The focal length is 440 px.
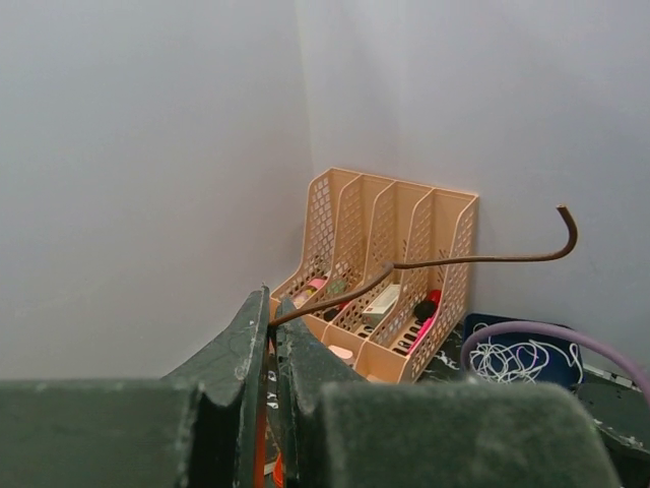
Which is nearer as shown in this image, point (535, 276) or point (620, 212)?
point (620, 212)

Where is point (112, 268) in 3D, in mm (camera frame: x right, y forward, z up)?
(-362, 711, -42)

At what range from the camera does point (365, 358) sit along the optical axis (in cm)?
80.9

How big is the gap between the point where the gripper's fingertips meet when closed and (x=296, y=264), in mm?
970

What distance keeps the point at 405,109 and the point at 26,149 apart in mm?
631

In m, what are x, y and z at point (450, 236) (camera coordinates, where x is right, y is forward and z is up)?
(0.243, 0.893, 0.015)

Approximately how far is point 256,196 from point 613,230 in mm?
636

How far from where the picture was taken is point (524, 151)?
2.434 feet

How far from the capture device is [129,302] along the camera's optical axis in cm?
75.4

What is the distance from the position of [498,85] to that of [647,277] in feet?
1.223

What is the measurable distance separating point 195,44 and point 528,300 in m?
0.766

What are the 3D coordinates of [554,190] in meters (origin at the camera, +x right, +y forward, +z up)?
(0.364, 0.744, 0.085)

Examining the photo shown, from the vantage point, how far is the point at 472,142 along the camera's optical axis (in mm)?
788

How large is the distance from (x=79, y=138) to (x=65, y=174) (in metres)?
0.057

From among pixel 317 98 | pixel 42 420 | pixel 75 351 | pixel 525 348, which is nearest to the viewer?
pixel 42 420

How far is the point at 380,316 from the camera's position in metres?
0.914

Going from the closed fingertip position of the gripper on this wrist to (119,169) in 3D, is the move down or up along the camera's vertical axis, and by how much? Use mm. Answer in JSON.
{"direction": "up", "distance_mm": 140}

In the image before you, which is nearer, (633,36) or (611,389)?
(633,36)

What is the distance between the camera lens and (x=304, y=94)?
3.185ft

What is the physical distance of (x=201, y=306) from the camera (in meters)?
0.894

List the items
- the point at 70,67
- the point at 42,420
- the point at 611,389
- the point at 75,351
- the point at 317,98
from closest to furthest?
the point at 42,420 → the point at 70,67 → the point at 75,351 → the point at 611,389 → the point at 317,98

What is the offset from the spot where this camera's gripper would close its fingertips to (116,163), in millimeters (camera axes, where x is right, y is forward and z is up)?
(-316, 525, 149)

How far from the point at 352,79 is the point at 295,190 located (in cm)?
28.6

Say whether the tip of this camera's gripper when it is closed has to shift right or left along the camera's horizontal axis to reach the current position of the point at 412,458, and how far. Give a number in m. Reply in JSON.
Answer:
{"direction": "right", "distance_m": 0.025}

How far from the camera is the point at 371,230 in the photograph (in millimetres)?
903

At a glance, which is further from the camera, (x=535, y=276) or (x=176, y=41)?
(x=535, y=276)

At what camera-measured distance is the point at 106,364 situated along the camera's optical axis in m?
0.745
